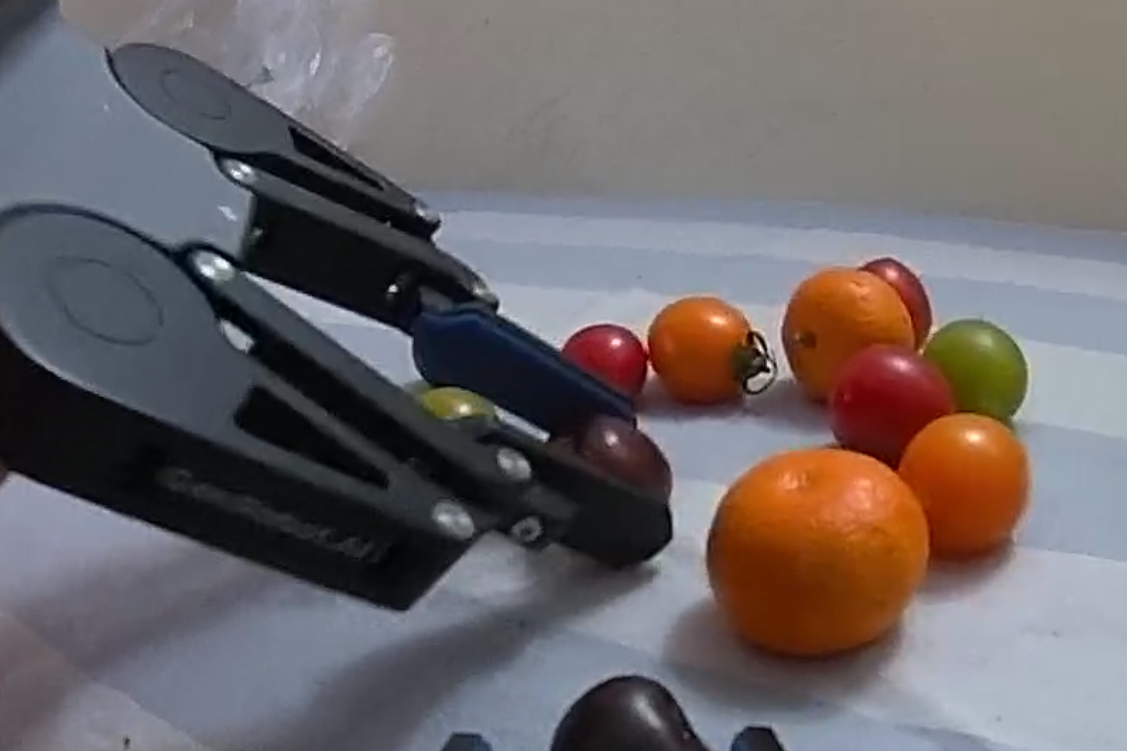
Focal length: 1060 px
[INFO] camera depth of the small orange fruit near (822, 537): 174mm
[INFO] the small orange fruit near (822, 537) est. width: 39mm
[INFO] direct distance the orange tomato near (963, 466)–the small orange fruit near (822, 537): 45mm
